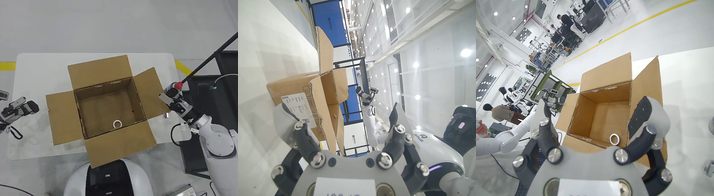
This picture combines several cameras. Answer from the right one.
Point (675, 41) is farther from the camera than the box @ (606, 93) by 67.5 cm.
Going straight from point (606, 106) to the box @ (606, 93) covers 12.4 cm.
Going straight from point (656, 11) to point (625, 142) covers 260.5 cm.
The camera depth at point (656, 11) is 163.8 cm.
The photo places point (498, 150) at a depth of 45.4 cm.
